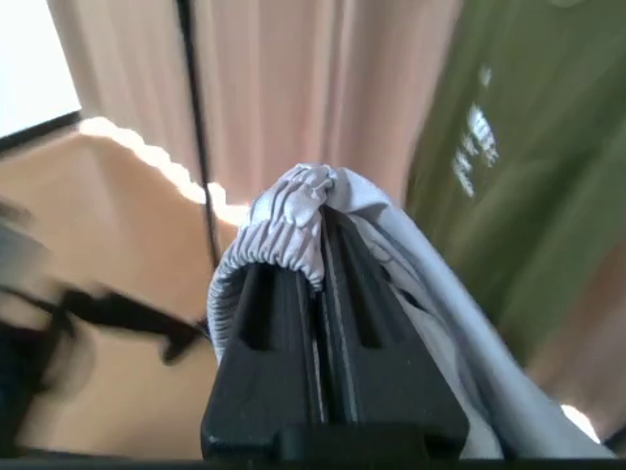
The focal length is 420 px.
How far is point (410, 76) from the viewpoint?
2.287ft

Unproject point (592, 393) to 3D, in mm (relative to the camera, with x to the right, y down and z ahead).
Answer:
(516, 294, 823)

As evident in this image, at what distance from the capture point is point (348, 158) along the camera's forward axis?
0.86 metres

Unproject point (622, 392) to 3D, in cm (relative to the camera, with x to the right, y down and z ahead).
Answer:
(53.7, 27.4, 77.7)

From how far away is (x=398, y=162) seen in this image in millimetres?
812

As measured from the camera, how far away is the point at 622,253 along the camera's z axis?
2.184ft

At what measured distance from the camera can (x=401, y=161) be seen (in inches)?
31.76

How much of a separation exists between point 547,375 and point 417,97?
606 millimetres

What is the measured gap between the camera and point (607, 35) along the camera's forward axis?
19.80 inches

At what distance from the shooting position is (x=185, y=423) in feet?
3.01

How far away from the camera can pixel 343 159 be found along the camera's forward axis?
2.861ft

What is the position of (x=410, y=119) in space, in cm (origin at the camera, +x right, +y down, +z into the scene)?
(16.6, -19.9, 74.6)

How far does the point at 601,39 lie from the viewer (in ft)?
1.66
